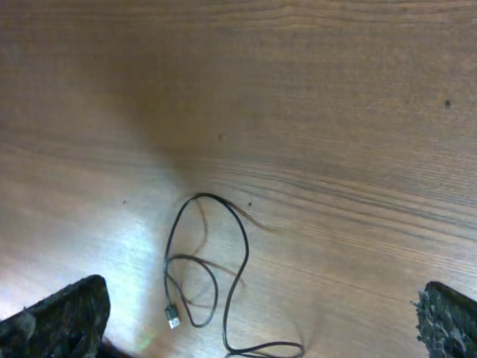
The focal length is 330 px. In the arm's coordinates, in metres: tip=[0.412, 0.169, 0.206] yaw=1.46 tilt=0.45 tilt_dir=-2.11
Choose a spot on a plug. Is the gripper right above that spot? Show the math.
Plug: at (171, 311)
Where the gripper would land: (367, 161)
Error right in the image ≈ -0.234 m
Error up in the image ≈ -0.222 m
Image right, in the arm's axes = (cos(yaw), sin(yaw)) = (cos(1.46), sin(1.46)) = (0.111, 0.994)
Image up, in the arm's axes = (-sin(yaw), cos(yaw)) = (-0.994, 0.111)
Move = error right × image right + error up × image up = -0.234 × (0.111, 0.994) + (-0.222) × (-0.994, 0.111) = (0.195, -0.257) m
Goal = tip + move = (0.412, 0.169) + (0.195, -0.257) = (0.607, -0.088) m
Distance to move = √(0.195² + (-0.257)²) = 0.323 m
Lined up (within 0.02 m)? 0.323 ≥ 0.02, so no
